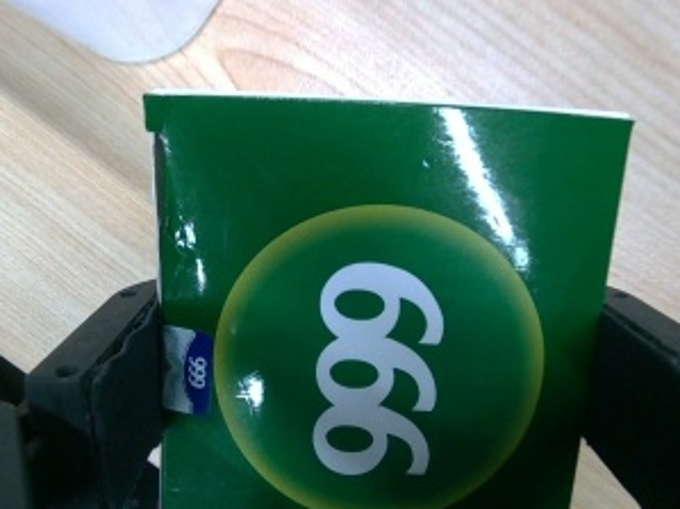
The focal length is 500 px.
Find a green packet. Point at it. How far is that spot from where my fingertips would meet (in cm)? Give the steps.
Where the fingertips would meet: pixel (359, 301), depth ≈ 11.2 cm
Green packet: pixel (385, 230), depth ≈ 7.8 cm
Ahead = object depth - fingertip depth = 7.8 - 11.2 = -3.4 cm
Right of the fingertips ≈ 0.1 cm
Down from the fingertips ≈ -1.3 cm
Distance = √(ahead² + right² + down²) = √((-3.4)² + 0.1² + (-1.3)²) = 3.6 cm
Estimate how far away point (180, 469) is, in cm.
8.7
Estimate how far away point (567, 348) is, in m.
0.082
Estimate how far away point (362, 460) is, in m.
0.084
